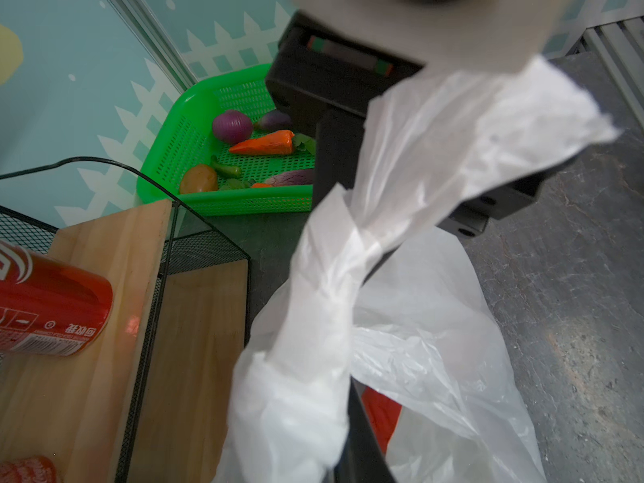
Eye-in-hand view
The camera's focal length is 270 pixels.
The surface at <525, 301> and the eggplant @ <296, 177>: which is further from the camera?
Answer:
The eggplant @ <296, 177>.
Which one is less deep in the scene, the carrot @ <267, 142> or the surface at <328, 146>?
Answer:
The surface at <328, 146>.
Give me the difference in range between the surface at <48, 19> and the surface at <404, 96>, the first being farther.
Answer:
29.3 centimeters.
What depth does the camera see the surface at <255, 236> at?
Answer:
44.3 centimeters.
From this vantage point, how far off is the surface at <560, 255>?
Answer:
31.3 centimeters.
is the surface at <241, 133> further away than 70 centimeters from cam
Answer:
No.
